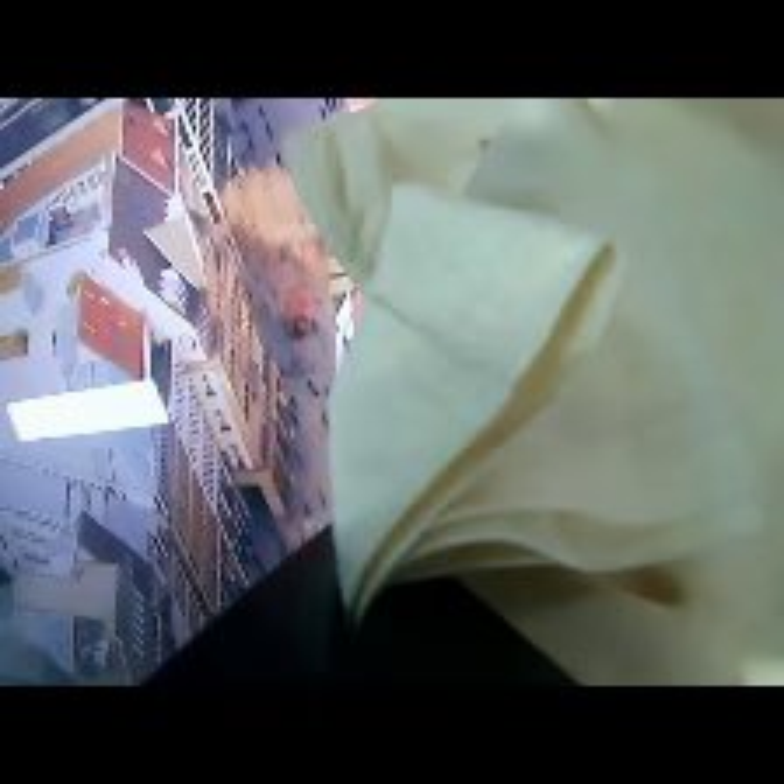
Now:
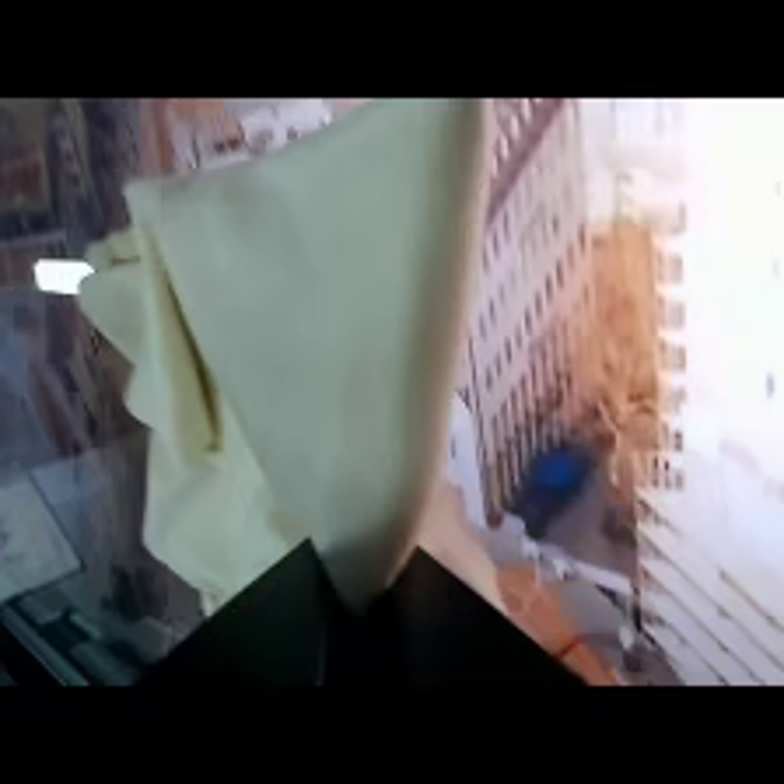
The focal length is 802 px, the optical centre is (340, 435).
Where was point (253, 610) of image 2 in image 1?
on the gripper
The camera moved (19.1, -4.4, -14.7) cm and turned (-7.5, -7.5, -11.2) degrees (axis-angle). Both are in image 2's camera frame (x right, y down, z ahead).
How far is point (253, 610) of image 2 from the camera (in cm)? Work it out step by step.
Match in image 1: it moves with the camera, so can't triangulate
Estimated depth ~ 14.0 cm
